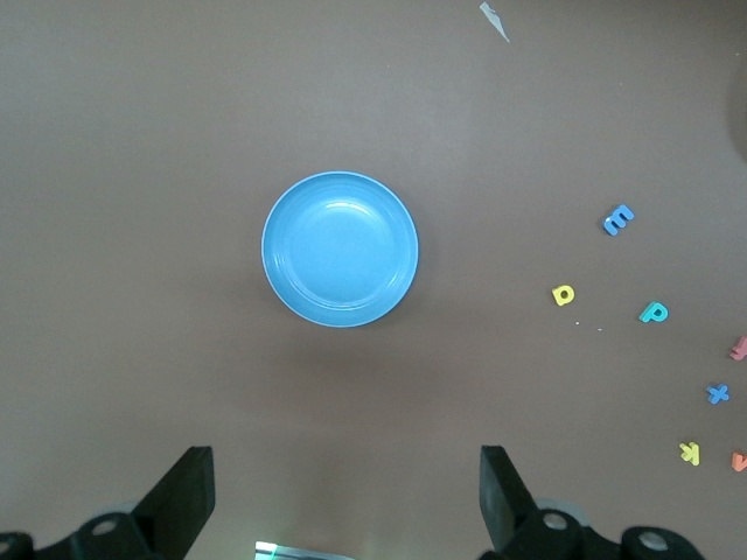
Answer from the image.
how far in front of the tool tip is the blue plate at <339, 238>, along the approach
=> 42.7 cm
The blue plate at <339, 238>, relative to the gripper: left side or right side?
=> Left
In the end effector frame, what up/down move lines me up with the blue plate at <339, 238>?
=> 8.5 cm up
